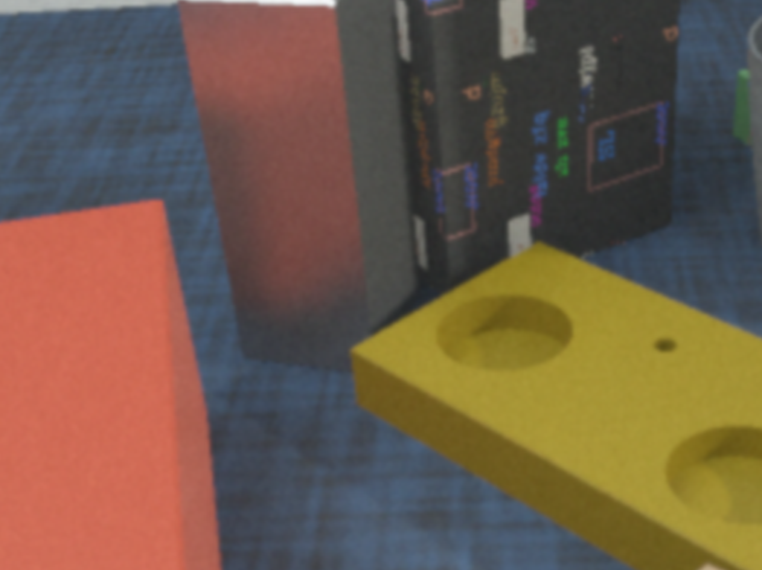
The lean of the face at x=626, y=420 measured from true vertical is 90 deg.
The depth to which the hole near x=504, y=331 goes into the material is 10mm.
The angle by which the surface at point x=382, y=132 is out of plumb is 0 deg.
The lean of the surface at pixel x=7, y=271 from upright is 90 deg.
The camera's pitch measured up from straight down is 59 deg.
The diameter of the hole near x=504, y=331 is 33mm.
